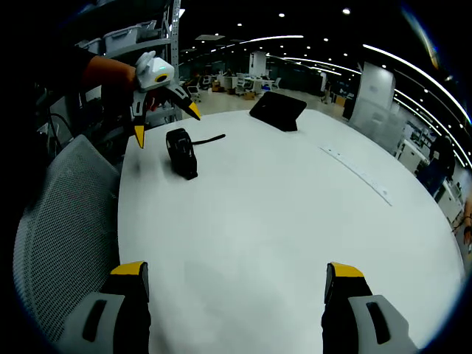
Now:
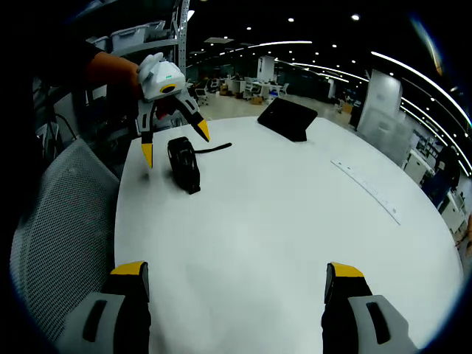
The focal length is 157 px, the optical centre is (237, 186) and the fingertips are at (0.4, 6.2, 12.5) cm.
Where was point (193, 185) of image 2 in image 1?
[190, 171]
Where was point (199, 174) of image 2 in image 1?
[196, 162]
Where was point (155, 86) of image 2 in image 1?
[151, 76]
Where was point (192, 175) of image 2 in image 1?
[190, 162]
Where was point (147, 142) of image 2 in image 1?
[140, 125]
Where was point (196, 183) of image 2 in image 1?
[194, 169]
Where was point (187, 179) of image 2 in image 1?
[185, 166]
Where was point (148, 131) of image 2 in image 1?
[141, 115]
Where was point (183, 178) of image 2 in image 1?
[181, 165]
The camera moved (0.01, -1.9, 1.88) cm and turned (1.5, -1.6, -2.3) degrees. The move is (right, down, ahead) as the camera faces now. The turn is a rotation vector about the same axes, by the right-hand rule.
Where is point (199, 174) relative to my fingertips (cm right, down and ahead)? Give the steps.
In image 1: (196, 162)
Lens distortion: small
Without the rotation = (196, 162) rotated by (-1.5, 1.6, 2.3) degrees = (202, 165)
Parallax in y = 165 - 174 = -9 px, too small to triangulate
Depth by eye ~ 28.6 cm
Right of the camera ~ -7.1 cm
Down from the camera ~ -2.3 cm
Offset = (right, down, depth) - fingertips = (-7.1, -2.3, 28.6) - (0.4, 6.2, 12.5) = (-7.5, -8.5, 16.1) cm
Would closing now pinch that exact spot? no
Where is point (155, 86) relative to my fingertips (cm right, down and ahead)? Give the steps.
In image 1: (151, 76)
Lens distortion: too large to triangulate
Depth by eye ~ 18.6 cm
Right of the camera ~ -12.9 cm
Down from the camera ~ -15.9 cm
Offset = (right, down, depth) - fingertips = (-12.9, -15.9, 18.6) - (0.4, 6.2, 12.5) = (-13.3, -22.1, 6.1) cm
Would closing now pinch that exact spot? no
